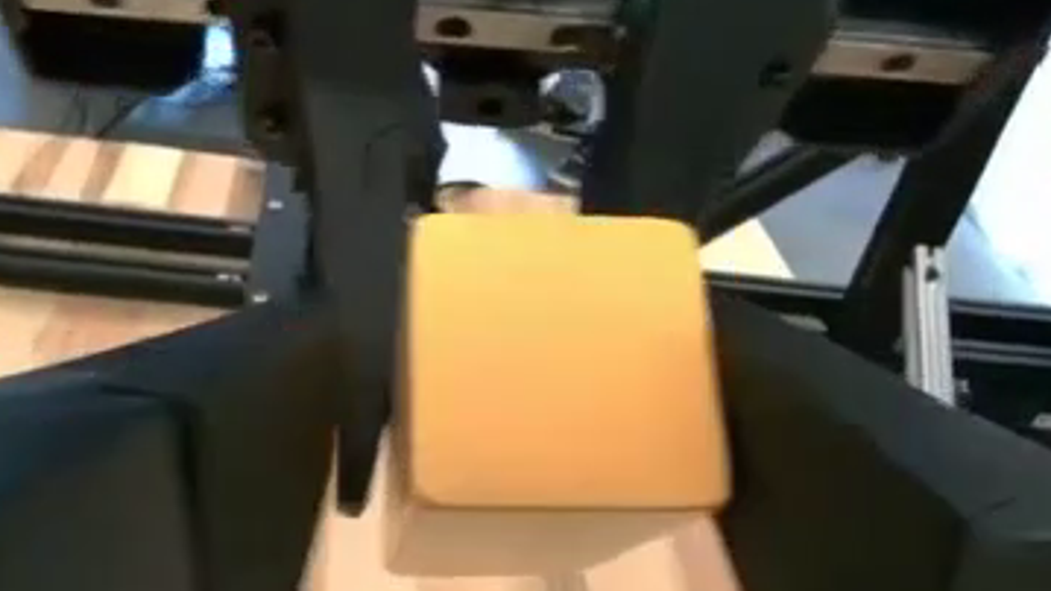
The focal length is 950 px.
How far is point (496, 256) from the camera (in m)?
0.092
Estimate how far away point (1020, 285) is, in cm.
259.4
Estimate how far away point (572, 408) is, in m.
0.087
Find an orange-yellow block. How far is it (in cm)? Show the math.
Location: (560, 428)
Edges: (396, 394), (718, 394)
Apparent span = 718 - 396 = 322 px
Actual span ≈ 3.1 cm
Distance from the camera = focal length * actual span / apparent span = 950 * 3.1 / 322 = 9.1 cm
